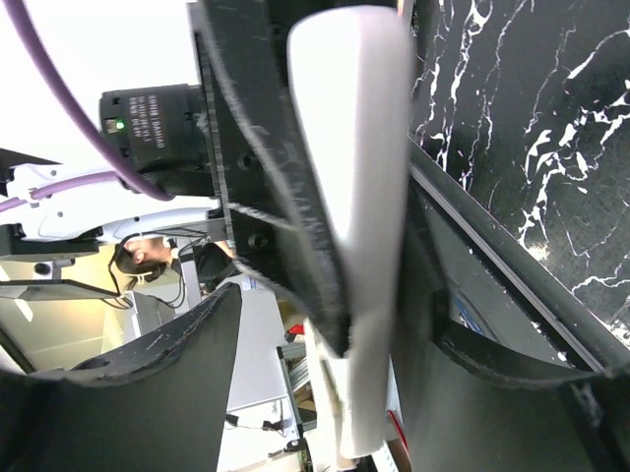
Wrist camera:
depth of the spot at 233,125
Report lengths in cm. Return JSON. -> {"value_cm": 13.5}
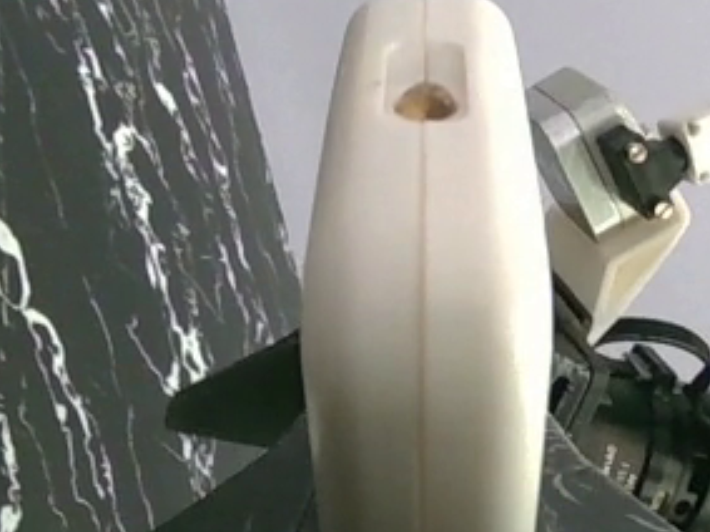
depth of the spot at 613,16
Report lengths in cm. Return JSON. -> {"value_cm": 76.1}
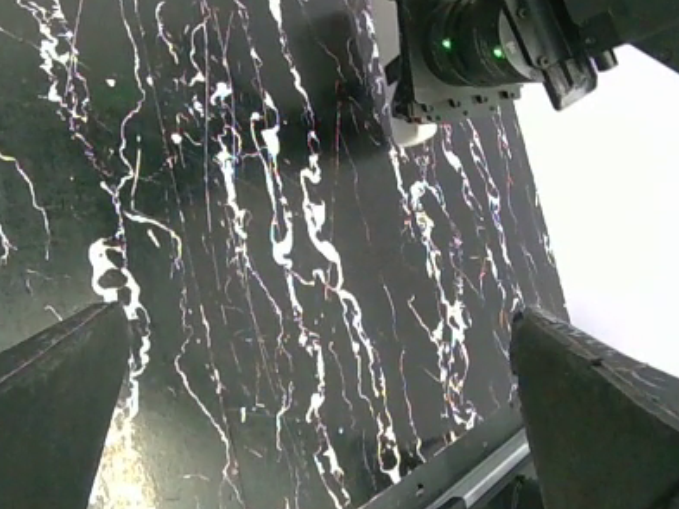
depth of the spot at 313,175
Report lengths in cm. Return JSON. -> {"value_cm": 48.2}
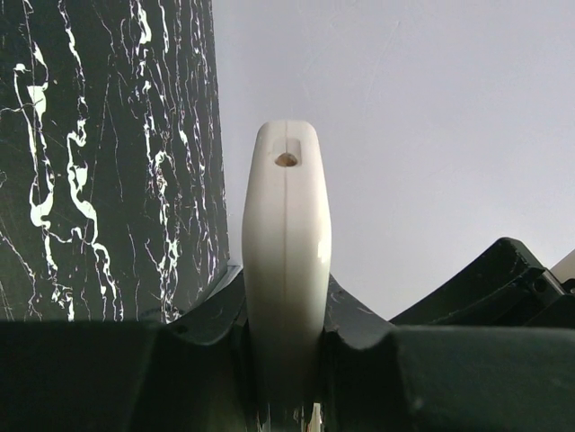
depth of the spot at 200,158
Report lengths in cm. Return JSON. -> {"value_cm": 54.0}
